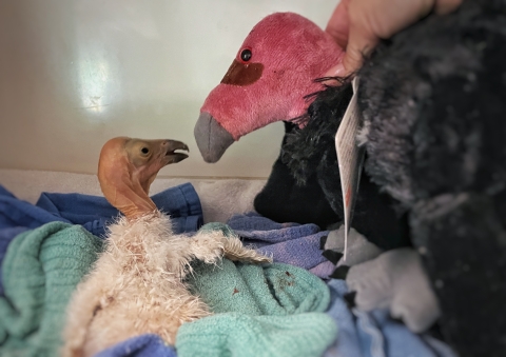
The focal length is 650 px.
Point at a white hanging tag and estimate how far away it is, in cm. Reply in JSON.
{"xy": [350, 157], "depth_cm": 46.0}
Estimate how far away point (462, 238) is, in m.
0.371
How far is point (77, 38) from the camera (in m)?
0.648
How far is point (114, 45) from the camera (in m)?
0.681
